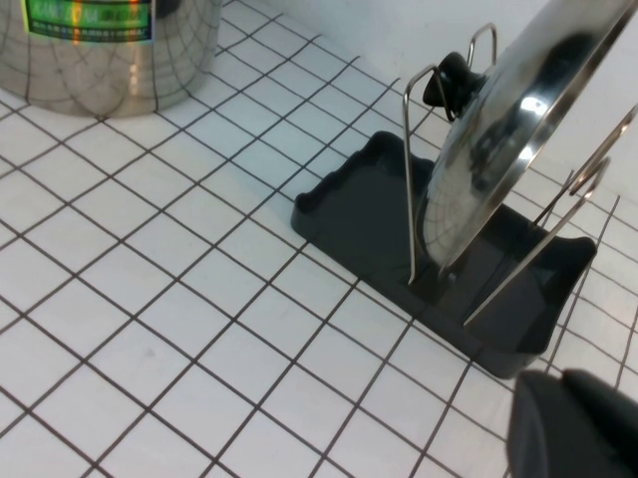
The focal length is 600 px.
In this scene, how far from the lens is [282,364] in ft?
1.280

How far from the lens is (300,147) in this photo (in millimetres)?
528

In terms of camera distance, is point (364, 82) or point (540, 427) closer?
point (540, 427)

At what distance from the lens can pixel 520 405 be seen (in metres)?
0.111

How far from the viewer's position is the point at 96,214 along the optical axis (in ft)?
1.402

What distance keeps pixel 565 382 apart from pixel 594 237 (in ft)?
1.581

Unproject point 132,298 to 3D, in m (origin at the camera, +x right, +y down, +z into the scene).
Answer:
(-0.120, 0.030, 0.394)

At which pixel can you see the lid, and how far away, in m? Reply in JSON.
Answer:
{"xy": [518, 130], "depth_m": 0.296}

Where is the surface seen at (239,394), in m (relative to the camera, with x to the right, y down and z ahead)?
(-0.047, 0.087, 0.370)

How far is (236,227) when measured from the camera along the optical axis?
0.452m

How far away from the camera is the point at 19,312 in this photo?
1.215ft

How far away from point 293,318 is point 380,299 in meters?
0.069

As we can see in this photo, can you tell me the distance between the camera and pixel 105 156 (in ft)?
1.517

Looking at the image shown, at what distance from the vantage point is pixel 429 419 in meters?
0.390

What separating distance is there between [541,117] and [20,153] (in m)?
0.358

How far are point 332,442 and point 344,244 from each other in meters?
0.144

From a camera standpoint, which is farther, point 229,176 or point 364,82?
point 364,82

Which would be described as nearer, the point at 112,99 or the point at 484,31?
the point at 112,99
